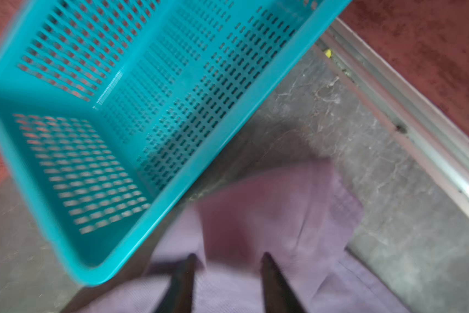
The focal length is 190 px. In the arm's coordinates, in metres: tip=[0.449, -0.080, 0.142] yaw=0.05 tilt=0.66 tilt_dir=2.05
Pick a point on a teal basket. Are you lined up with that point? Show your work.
Teal basket: pixel (122, 88)
Going straight down, the gripper lands at: (257, 220)
Gap right in the picture ≈ -0.198 m
Gap up in the picture ≈ 0.175 m
Picture right, in the arm's axes = (cos(yaw), sin(yaw)) = (cos(0.05), sin(0.05)) = (0.999, 0.050)
Picture up, in the arm's axes = (-sin(yaw), cos(yaw)) = (-0.050, 0.999)
Move = gap right × picture right + gap up × picture up = -0.198 × (0.999, 0.050) + 0.175 × (-0.050, 0.999) = (-0.207, 0.165) m
Goal = tip + move = (0.449, -0.080) + (-0.207, 0.165) = (0.242, 0.085) m
Length of the move = √((-0.207)² + 0.165²) = 0.265 m
Lined up (within 0.02 m)? 0.265 ≥ 0.02, so no
